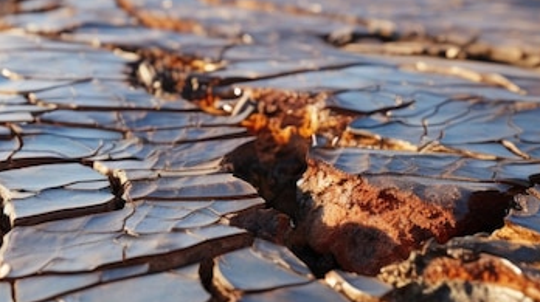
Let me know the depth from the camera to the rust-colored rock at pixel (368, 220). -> Roughly 770 mm.
